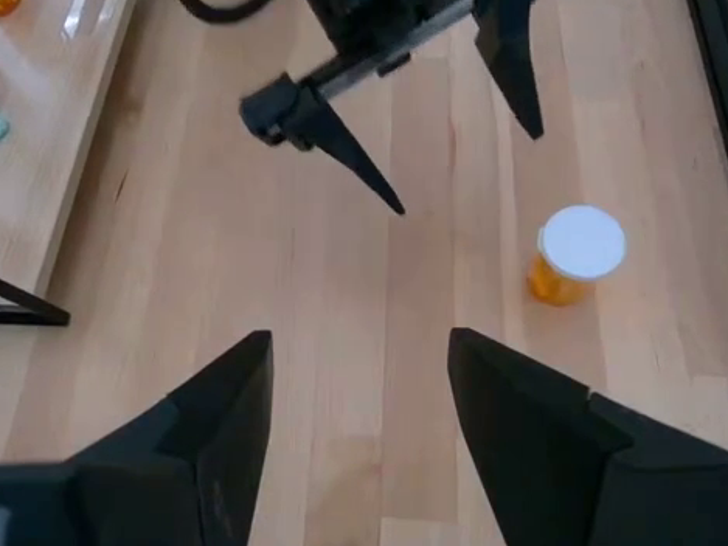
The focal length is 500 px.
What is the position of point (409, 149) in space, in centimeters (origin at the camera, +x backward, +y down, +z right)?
(-41.4, -10.1, 3.6)

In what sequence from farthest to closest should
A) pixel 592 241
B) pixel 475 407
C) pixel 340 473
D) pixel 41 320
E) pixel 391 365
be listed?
pixel 41 320 → pixel 391 365 → pixel 340 473 → pixel 592 241 → pixel 475 407

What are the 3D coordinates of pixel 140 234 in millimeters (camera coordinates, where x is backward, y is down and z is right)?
(-413, -32, -190)

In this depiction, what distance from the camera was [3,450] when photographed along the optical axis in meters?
0.357

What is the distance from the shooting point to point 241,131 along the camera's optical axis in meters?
0.441

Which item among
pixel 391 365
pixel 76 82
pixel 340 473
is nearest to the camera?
pixel 340 473

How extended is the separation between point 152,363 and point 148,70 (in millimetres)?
298

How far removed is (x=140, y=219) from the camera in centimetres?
41.9

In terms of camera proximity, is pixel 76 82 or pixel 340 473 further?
pixel 76 82

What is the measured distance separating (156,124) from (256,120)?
0.247m

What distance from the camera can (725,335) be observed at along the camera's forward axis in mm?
337

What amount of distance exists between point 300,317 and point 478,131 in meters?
0.207

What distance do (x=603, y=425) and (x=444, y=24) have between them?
25.8cm

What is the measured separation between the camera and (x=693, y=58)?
1.365 feet

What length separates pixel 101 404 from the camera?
36.3 centimetres

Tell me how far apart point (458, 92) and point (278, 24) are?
0.195 meters

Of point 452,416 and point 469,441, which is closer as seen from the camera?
point 469,441

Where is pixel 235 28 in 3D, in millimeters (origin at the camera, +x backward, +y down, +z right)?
(-490, -244, -129)

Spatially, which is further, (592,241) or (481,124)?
(481,124)

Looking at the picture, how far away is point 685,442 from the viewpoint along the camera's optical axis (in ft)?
0.217

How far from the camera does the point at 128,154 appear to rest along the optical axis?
447 millimetres

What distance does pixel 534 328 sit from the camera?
1.152ft

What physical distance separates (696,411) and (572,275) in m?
0.121
